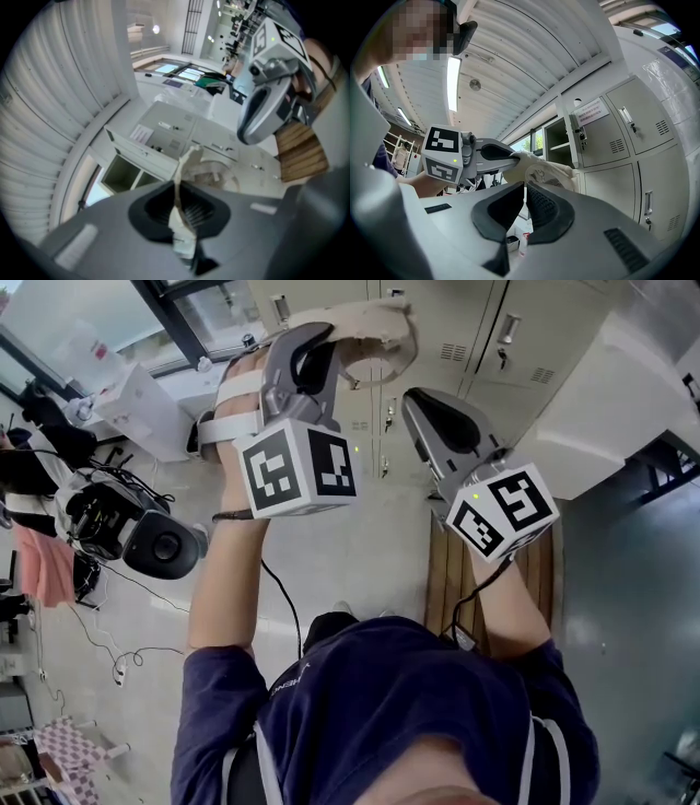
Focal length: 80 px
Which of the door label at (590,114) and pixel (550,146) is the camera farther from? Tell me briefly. Pixel (550,146) is the more distant one.
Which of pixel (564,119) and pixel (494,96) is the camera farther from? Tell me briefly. Pixel (494,96) is the more distant one.
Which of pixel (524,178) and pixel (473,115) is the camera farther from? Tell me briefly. Pixel (473,115) is the more distant one.
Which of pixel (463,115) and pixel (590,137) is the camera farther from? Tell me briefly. Pixel (463,115) is the more distant one.
